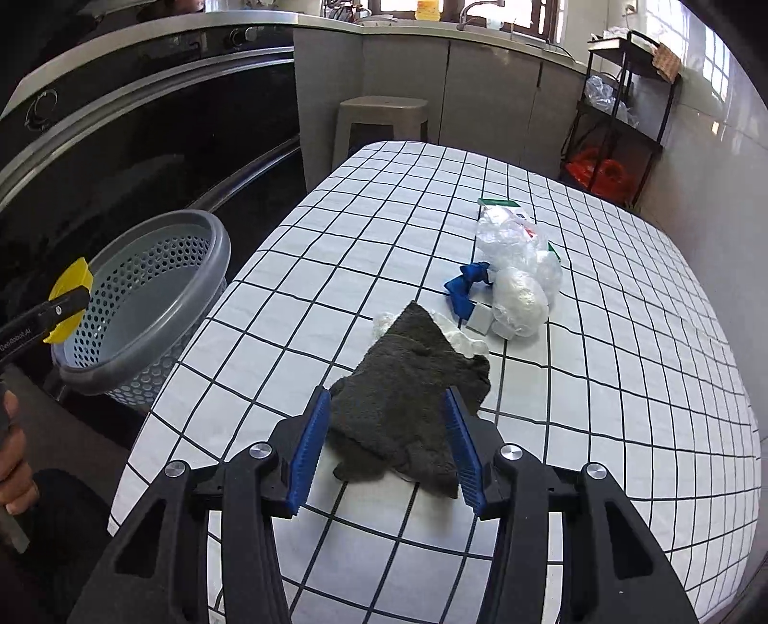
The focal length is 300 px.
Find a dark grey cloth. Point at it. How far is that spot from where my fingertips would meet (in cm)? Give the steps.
Where the fingertips would meet: at (387, 409), depth ≈ 12.9 cm
Dark grey cloth: at (385, 408), depth ≈ 14.6 cm
Ahead = object depth − fingertip depth = 14.6 − 12.9 = 1.7 cm
Right of the fingertips ≈ -0.1 cm
Down from the fingertips ≈ 0.4 cm
Total distance = √(ahead² + right² + down²) = √(1.7² + (-0.1)² + 0.4²) = 1.7 cm
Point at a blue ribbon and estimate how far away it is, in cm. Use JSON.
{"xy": [475, 271], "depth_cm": 22.9}
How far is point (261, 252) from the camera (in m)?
0.274
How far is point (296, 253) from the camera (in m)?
0.273
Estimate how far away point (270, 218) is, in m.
0.753
